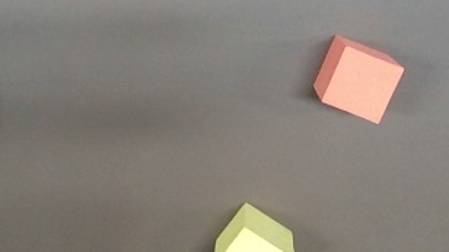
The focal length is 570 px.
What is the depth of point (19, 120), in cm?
63.2
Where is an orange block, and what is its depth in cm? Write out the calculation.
Pixel: (356, 79)
Edge pixels: (322, 64), (392, 94)
Apparent size = √((392 − 322)² + (94 − 64)²) = 76 px
Real size ≈ 7.3 cm
Distance = focal length × real size ÷ apparent size = 570 × 7.3 ÷ 76 = 54.8 cm
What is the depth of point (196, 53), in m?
0.596
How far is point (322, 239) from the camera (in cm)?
63.0
